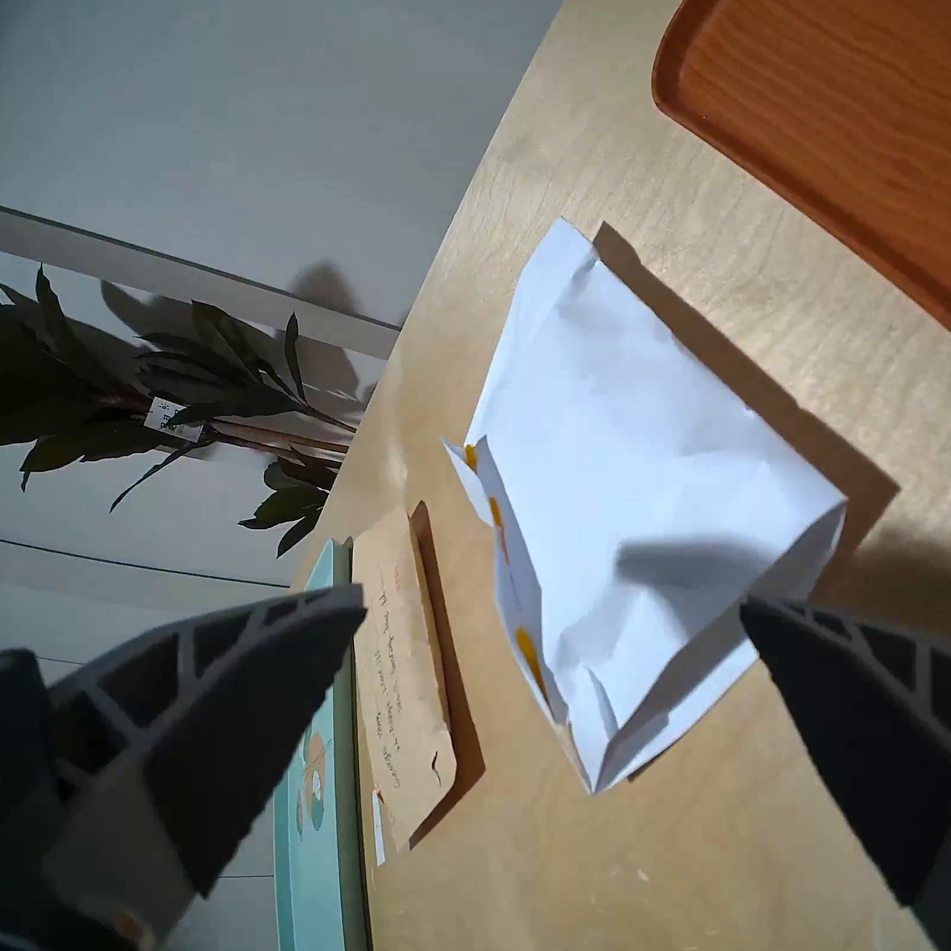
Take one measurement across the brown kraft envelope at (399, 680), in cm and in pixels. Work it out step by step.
Physical span ≈ 17.1 cm
Opposite edges: (376, 521), (420, 824)
Span in pixels = √((420 − 376)² + (824 − 521)²) = 306 px
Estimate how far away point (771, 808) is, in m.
0.126
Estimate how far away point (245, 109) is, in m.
1.224
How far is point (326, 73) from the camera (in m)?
1.224
